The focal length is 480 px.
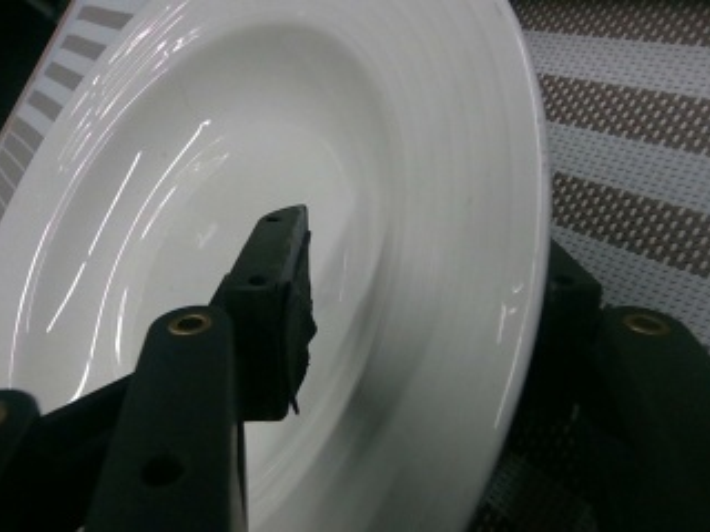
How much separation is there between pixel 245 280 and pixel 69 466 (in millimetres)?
36

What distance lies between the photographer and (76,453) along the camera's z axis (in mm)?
67

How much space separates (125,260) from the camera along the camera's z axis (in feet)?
0.583

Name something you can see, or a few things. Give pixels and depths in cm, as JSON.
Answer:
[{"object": "plate", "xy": [256, 167], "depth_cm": 15.5}, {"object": "placemat", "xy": [691, 167], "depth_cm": 9.2}]

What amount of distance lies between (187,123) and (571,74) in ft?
0.416

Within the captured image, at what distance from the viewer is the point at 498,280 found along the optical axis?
0.231ft

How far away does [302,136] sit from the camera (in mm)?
144

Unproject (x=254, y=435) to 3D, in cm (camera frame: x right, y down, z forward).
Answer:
(-2.4, 4.0, 11.4)

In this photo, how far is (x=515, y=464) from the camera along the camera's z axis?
0.092 meters

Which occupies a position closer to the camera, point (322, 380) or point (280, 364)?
point (280, 364)

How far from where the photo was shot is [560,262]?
8.0cm

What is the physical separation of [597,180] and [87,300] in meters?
0.170

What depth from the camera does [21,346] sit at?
6.64 inches

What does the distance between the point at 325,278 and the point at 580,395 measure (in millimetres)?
65

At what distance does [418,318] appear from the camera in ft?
0.262

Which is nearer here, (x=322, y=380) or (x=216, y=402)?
(x=216, y=402)

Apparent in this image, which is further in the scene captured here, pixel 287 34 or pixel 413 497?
pixel 287 34

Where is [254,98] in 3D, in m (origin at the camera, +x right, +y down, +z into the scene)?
(-0.033, -0.055, 0.157)
